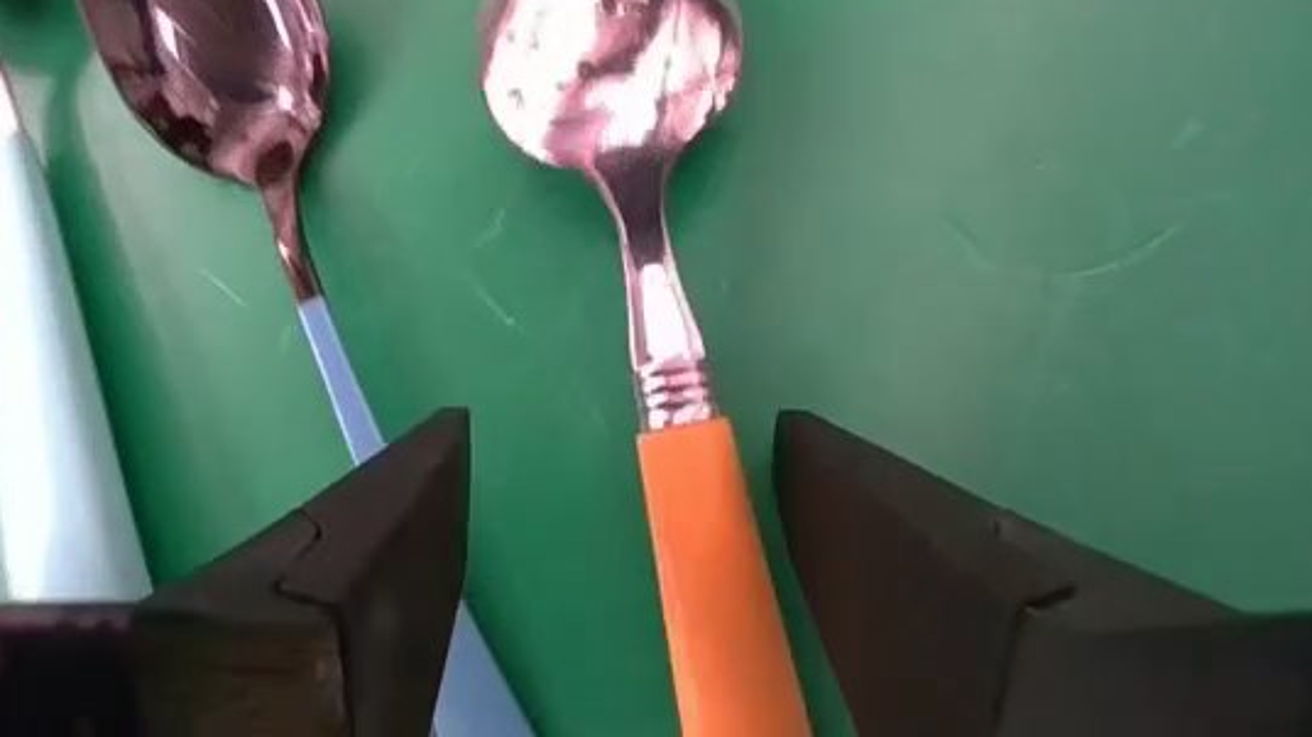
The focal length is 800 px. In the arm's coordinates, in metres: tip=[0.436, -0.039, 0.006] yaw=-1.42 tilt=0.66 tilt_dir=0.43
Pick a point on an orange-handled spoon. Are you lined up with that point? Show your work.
Orange-handled spoon: at (706, 566)
Where the gripper would land if lowered vertically: (626, 442)
Error right in the picture ≈ 0.010 m
Error up in the picture ≈ -0.017 m
Picture right, in the arm's axes = (cos(yaw), sin(yaw)) = (cos(-1.42), sin(-1.42)) = (0.150, -0.989)
Picture up, in the arm's axes = (-sin(yaw), cos(yaw)) = (0.989, 0.150)
Move = error right · picture right + error up · picture up = 0.010 · (0.150, -0.989) + (-0.017) · (0.989, 0.150) = (-0.015, -0.012) m
New position = tip + move = (0.436, -0.039) + (-0.015, -0.012) = (0.421, -0.051) m
Distance to move = √((-0.015)² + (-0.012)²) = 0.019 m
Lined up (within 0.02 m)? 0.019 < 0.02, so yes
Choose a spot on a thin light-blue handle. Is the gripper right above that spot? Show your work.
Thin light-blue handle: at (341, 378)
Where the gripper would land if lowered vertically: (626, 442)
Error right in the picture ≈ -0.047 m
Error up in the picture ≈ 0.011 m
Picture right, in the arm's axes = (cos(yaw), sin(yaw)) = (cos(-1.42), sin(-1.42)) = (0.150, -0.989)
Picture up, in the arm's axes = (-sin(yaw), cos(yaw)) = (0.989, 0.150)
Move = error right · picture right + error up · picture up = -0.047 · (0.150, -0.989) + 0.011 · (0.989, 0.150) = (0.004, 0.048) m
New position = tip + move = (0.436, -0.039) + (0.004, 0.048) = (0.440, 0.009) m
Distance to move = √(0.004² + 0.048²) = 0.048 m
Lined up (within 0.02 m)? 0.048 ≥ 0.02, so no
